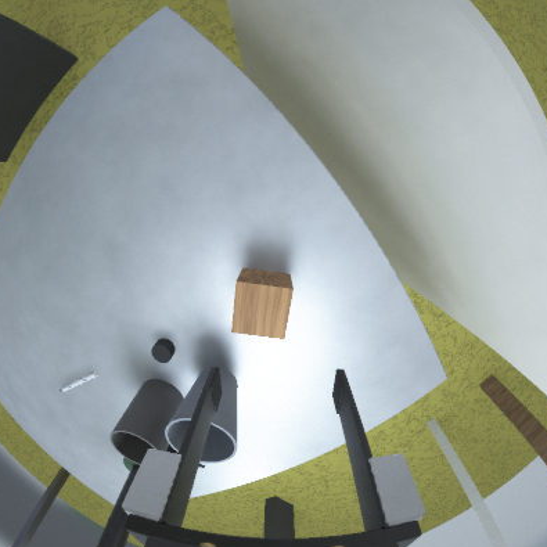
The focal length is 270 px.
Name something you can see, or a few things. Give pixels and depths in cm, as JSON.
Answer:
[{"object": "cup", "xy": [225, 420], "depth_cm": 24.0}, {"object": "pen", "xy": [79, 381], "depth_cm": 33.9}, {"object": "block", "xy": [262, 303], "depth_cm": 25.1}, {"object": "cap", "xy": [164, 351], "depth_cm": 30.7}, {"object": "mug", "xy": [146, 420], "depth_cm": 26.2}]

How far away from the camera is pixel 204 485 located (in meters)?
0.418

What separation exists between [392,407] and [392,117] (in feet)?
1.324

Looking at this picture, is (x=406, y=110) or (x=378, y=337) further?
(x=378, y=337)

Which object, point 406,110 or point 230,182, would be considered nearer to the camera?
point 406,110

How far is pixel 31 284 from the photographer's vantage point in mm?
305

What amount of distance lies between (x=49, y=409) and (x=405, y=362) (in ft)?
2.310

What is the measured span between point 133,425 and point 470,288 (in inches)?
18.94

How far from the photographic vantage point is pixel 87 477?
452 millimetres

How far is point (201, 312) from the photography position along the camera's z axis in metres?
0.312

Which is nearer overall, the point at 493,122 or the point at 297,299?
the point at 493,122

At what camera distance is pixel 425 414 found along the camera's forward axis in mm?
1306

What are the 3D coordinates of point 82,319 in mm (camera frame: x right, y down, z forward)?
(-282, 67, 318)

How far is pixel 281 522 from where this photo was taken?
1324 mm

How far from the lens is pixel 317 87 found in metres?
0.324

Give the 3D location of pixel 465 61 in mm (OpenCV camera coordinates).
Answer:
(124, -136, 99)

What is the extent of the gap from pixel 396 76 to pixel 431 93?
0.040 meters

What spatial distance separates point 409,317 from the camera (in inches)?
12.33
